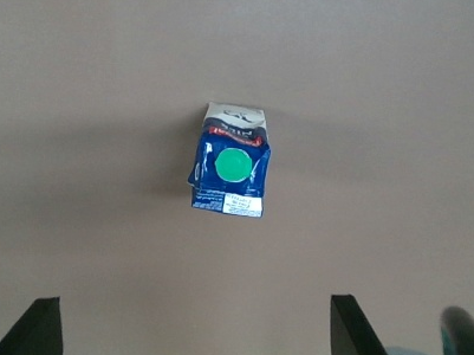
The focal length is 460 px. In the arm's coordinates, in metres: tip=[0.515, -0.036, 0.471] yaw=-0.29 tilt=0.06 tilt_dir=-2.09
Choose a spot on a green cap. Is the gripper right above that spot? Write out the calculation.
Green cap: at (232, 163)
Where the gripper would land: (215, 148)
Offset right in the image ≈ 0.015 m
Offset up in the image ≈ -0.013 m
Image right, in the arm's axes = (cos(yaw), sin(yaw)) = (cos(-0.29), sin(-0.29)) = (0.958, -0.286)
Image up, in the arm's axes = (-sin(yaw), cos(yaw)) = (0.286, 0.958)
Move = offset right × image right + offset up × image up = 0.015 × (0.958, -0.286) + (-0.013) × (0.286, 0.958) = (0.011, -0.017) m
Target = tip + move = (0.515, -0.036) + (0.011, -0.017) = (0.526, -0.053) m
Distance to move = √(0.011² + (-0.017)²) = 0.02025 m
Lined up (within 0.02 m)? 0.02025 ≥ 0.02, so no
